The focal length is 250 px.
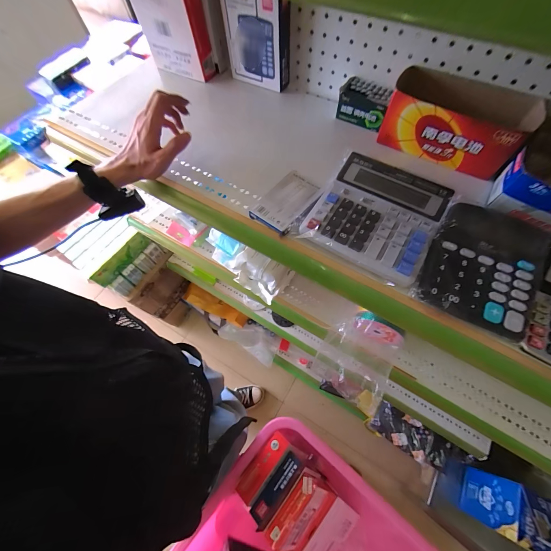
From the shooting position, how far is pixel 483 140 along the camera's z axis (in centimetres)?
35.5

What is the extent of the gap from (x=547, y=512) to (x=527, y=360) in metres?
0.750

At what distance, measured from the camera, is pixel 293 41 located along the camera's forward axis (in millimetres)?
494

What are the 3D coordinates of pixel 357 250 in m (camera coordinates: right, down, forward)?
(0.106, -0.032, 0.326)

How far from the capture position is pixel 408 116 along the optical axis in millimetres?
385

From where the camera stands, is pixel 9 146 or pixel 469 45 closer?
pixel 469 45

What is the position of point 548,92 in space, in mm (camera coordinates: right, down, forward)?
(373, -250, 347)

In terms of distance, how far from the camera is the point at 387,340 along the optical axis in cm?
54.0

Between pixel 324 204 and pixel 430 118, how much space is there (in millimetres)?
204

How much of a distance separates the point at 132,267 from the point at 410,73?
3.362 ft

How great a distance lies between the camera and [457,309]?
291mm

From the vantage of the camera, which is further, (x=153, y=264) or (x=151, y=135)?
(x=153, y=264)

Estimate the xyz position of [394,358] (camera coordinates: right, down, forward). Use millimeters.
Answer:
(259, 180, 554)

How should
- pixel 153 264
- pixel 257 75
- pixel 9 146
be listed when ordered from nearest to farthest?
pixel 257 75 < pixel 153 264 < pixel 9 146

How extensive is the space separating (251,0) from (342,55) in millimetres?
186

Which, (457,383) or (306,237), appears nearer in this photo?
(306,237)

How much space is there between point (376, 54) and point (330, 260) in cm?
36.9

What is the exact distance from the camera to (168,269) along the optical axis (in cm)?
112.3

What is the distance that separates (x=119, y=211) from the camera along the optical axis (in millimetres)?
437

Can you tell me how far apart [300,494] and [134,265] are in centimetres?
92.5

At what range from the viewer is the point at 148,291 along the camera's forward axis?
1082 mm

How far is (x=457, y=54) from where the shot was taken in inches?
14.31

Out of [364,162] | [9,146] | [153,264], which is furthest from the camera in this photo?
[9,146]
